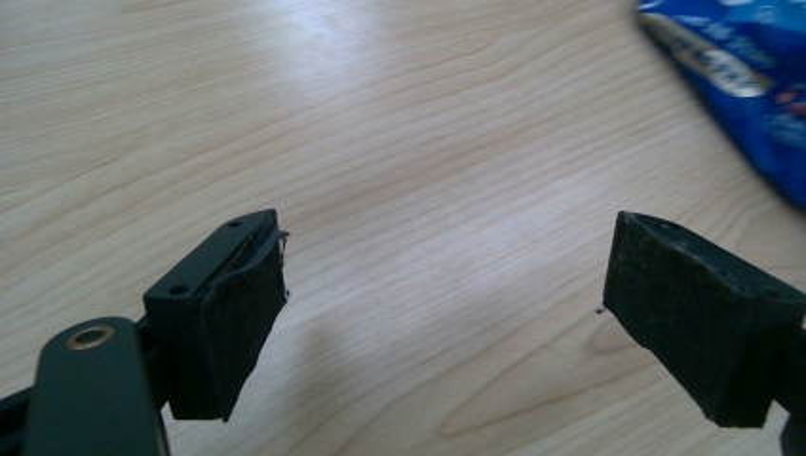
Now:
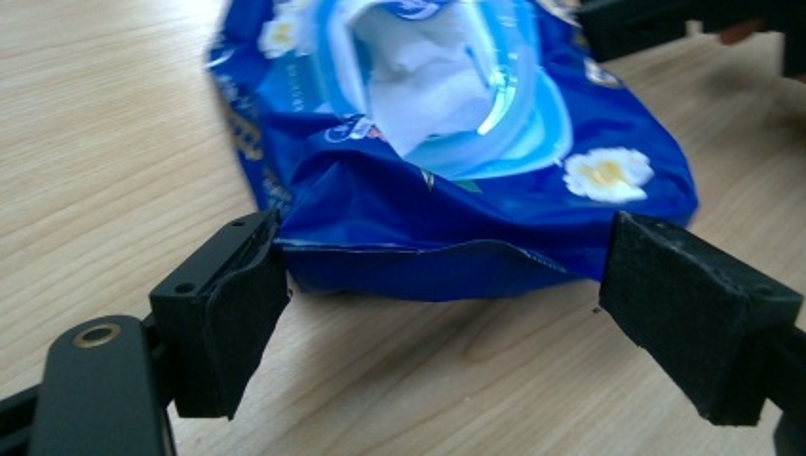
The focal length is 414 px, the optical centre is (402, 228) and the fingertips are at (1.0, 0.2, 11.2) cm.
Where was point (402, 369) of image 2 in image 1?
[524, 349]
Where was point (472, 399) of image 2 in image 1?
[596, 391]
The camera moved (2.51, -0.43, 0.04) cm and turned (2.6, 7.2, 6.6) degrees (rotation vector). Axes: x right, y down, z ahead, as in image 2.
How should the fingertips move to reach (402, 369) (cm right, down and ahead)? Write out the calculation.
Same point in image 1: (524, 349)
Lens distortion: small
Without the rotation = (524, 349) rotated by (-2.6, -7.2, -6.6) degrees = (484, 354)
Shift in x = 484 - 402 = 82 px
Pixels from centre = 484 - 402 = 82 px
Depth = (focal length * move right - pixels from centre * move ahead) / shift = (414 * 2.51 - 82 * 0.04) / 82 = (1039.14 - 3.28) / 82 = 1035.86 / 82 = 12.6 cm
Right of the camera = (x - centre x) * depth / focal length = (402 - 402) * 12.6 / 414 = 0.0 cm
Down from the camera = (y - centre y) * depth / focal length = (369 - 228) * 12.6 / 414 = 4.3 cm
Offset = (right, down, depth) - fingertips = (0.0, 4.3, 12.6) - (1.0, 0.2, 11.2) = (-1.0, 4.1, 1.4) cm
Would closing now pinch that exact spot? no
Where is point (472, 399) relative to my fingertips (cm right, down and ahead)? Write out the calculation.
Same point in image 1: (596, 391)
Lens distortion: small
Without the rotation = (596, 391) rotated by (-2.6, -7.2, -6.6) degrees = (556, 384)
Shift in x = 556 - 472 = 84 px
Pixels from centre = 556 - 402 = 154 px
Depth = (focal length * move right - pixels from centre * move ahead) / shift = (414 * 2.51 - 154 * 0.04) / 84 = (1039.14 - 6.16) / 84 = 1032.98 / 84 = 12.3 cm
Right of the camera = (x - centre x) * depth / focal length = (472 - 402) * 12.3 / 414 = 2.1 cm
Down from the camera = (y - centre y) * depth / focal length = (399 - 228) * 12.3 / 414 = 5.1 cm
Offset = (right, down, depth) - fingertips = (2.1, 5.1, 12.3) - (1.0, 0.2, 11.2) = (1.1, 4.9, 1.1) cm
Would closing now pinch that exact spot? no
